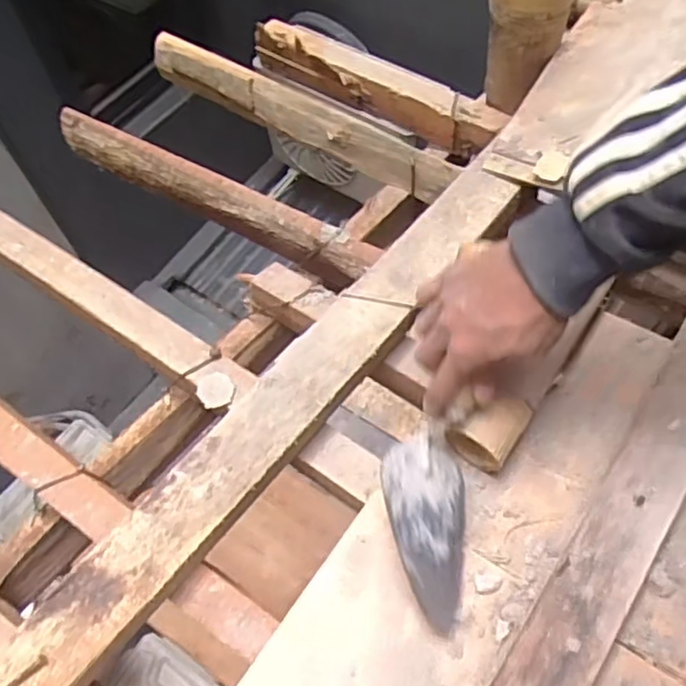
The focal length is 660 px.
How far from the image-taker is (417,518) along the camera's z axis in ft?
1.579

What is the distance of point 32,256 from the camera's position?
68.3 cm

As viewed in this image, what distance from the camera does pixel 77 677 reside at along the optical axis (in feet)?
1.462

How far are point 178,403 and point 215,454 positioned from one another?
0.149 metres

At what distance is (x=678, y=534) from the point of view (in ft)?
1.655

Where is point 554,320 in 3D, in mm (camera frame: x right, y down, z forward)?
(133, -14, 415)

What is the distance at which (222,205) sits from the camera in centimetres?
72.8

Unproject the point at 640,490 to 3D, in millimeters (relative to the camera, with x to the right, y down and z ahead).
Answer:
(216, 107, 482)

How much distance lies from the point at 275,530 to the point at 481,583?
2038 mm

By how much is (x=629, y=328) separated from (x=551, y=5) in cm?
32.6

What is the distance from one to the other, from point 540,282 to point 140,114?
97.92 inches

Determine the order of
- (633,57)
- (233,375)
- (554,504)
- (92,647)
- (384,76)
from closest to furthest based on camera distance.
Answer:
(92,647) → (554,504) → (233,375) → (633,57) → (384,76)

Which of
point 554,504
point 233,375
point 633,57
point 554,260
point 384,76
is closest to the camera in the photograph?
point 554,260

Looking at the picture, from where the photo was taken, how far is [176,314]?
272.6 centimetres

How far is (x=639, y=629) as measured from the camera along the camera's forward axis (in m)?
0.470

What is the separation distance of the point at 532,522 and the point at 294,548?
6.747ft

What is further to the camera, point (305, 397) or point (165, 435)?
point (165, 435)

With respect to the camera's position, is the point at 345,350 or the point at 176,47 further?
the point at 176,47

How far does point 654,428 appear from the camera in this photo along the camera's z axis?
1.682 feet

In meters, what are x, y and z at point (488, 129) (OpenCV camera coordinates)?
(0.168, -0.247, 0.768)

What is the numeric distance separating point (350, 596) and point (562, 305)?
0.263m

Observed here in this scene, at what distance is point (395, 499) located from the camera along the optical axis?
47.4 cm

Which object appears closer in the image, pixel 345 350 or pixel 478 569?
pixel 478 569
